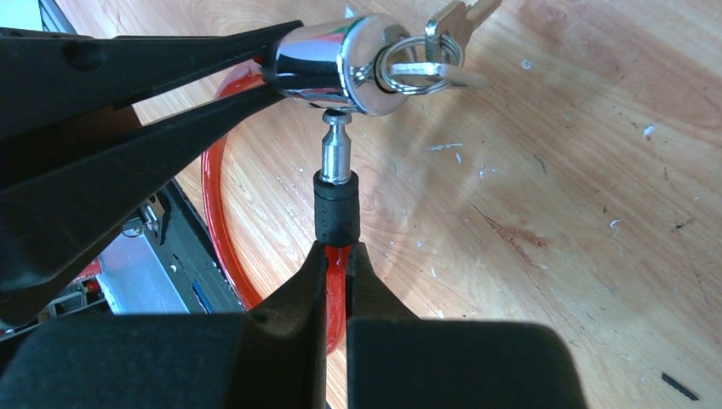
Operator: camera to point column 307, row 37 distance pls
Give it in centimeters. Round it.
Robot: 10
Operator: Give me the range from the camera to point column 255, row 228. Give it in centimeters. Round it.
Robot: 27
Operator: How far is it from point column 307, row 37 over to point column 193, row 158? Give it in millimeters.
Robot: 54
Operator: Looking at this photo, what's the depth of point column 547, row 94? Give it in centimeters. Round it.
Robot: 12
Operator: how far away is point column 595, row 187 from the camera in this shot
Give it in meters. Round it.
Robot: 0.11
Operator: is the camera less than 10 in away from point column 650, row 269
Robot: Yes
